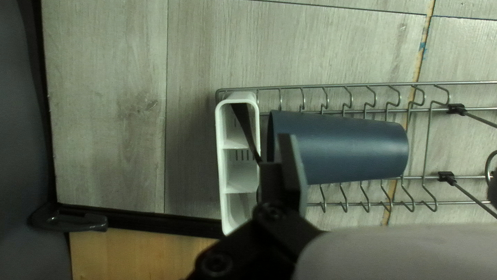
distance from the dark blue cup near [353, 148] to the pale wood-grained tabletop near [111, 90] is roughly 12 in
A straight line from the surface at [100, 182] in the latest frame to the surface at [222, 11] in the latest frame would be 11 in long.
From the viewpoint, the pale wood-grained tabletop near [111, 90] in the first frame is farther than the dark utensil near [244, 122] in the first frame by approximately 3 in.
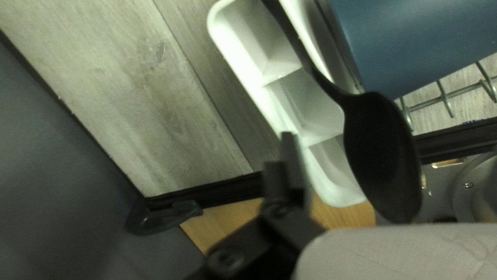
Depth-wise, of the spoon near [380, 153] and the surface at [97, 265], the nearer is the spoon near [380, 153].
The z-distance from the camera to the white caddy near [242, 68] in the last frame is 8 in.
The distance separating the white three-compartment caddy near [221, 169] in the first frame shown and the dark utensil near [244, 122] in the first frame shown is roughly 2 in.
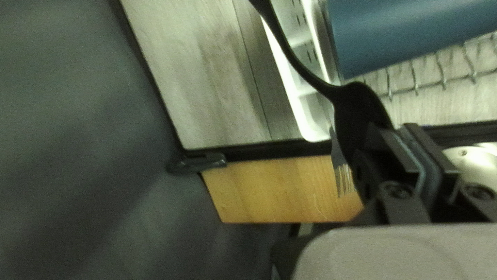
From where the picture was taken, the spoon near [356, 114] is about 6 in away.
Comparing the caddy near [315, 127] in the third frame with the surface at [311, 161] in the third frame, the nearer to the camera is the caddy near [315, 127] in the third frame.
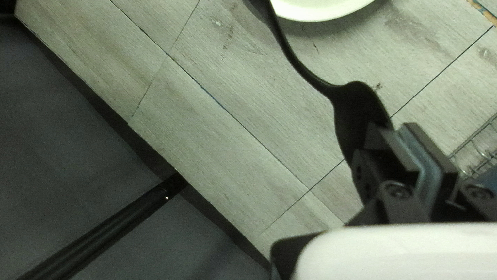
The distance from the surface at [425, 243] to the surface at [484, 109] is 16 in.
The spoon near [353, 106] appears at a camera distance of 7 in.
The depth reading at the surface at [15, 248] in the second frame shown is 13 in.
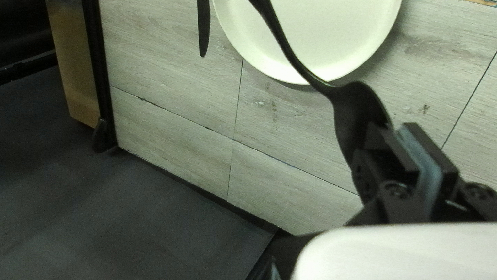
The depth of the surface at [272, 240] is 31 in.
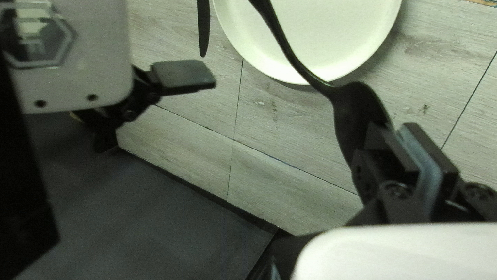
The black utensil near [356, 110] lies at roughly 6 in from the camera.
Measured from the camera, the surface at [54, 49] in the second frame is 14 in away.
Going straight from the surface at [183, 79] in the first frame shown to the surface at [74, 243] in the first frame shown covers 12 in.
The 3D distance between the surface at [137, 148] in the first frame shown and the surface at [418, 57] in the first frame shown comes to 15 in.
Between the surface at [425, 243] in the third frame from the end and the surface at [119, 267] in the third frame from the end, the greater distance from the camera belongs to the surface at [119, 267] in the third frame from the end.
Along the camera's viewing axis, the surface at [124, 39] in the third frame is 21 in out.
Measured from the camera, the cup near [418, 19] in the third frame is 12 in away.
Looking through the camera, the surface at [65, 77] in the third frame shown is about 18 in away.
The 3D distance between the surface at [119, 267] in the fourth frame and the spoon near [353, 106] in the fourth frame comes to 19 in.
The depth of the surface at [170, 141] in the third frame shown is 23 in.
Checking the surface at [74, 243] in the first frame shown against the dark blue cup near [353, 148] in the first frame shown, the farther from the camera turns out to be the surface at [74, 243] in the first frame shown.
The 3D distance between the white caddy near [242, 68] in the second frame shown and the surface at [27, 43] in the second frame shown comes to 10 in.
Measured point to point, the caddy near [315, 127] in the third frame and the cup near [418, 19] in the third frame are 5 in apart.
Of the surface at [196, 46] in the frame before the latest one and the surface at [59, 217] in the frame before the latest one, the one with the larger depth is the surface at [59, 217] in the frame before the latest one.
